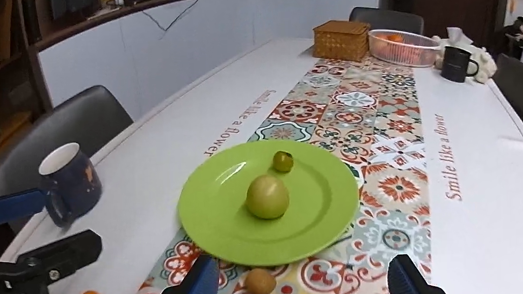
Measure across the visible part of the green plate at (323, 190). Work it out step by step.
Real size ≈ 21.3 cm
Opposite edges: (183, 226), (354, 178)
Apparent size = √((354 - 183)² + (226 - 178)²) = 178 px
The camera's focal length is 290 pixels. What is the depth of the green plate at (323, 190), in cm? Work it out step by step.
Depth = focal length · real size / apparent size = 290 · 21.3 / 178 = 34.7 cm
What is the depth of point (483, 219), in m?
0.325
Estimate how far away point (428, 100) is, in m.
0.614
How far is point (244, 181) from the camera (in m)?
0.378
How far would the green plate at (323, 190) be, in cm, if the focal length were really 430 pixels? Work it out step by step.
Depth = focal length · real size / apparent size = 430 · 21.3 / 178 = 51.5 cm
